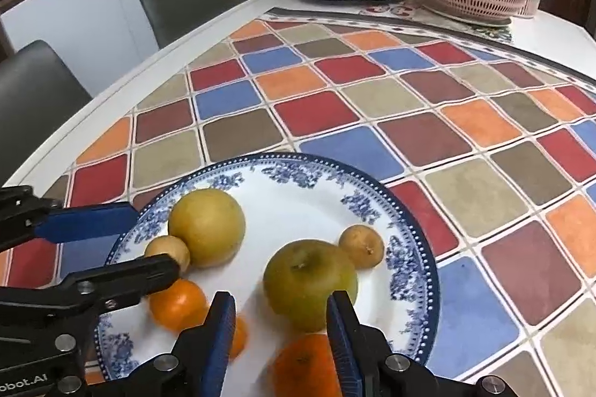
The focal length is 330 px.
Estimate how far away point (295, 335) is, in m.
0.176
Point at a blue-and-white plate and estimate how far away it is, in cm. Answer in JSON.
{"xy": [291, 197], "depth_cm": 23.8}
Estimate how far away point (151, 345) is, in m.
0.179
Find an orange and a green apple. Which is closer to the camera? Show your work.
Orange: at (306, 386), depth ~ 13.1 cm
Green apple: at (300, 277), depth ~ 15.3 cm
Comparison: 13.1 < 15.3
Closer: orange
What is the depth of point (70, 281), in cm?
10.9
